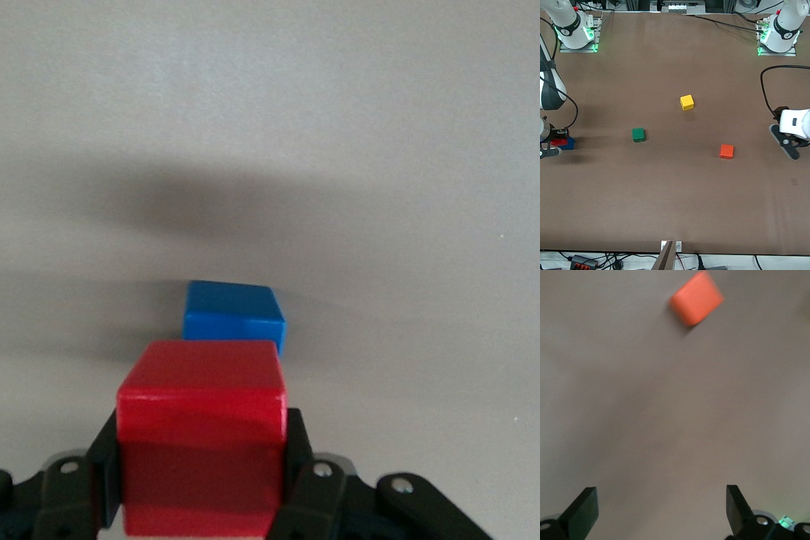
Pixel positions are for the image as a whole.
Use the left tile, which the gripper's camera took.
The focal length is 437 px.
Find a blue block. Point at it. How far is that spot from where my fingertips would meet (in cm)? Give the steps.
Where the fingertips would meet: pixel (210, 430), depth ≈ 16.4 cm
Blue block: pixel (234, 311), depth ≈ 21.5 cm
Forward = object depth - fingertip depth = 21.5 - 16.4 = 5.1 cm
Right of the fingertips ≈ 0.9 cm
Down from the fingertips ≈ -4.0 cm
Total distance = √(forward² + right² + down²) = √(5.1² + 0.9² + (-4.0)²) = 6.5 cm
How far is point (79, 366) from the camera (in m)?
0.260
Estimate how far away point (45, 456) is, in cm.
27.7
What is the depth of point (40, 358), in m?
0.257
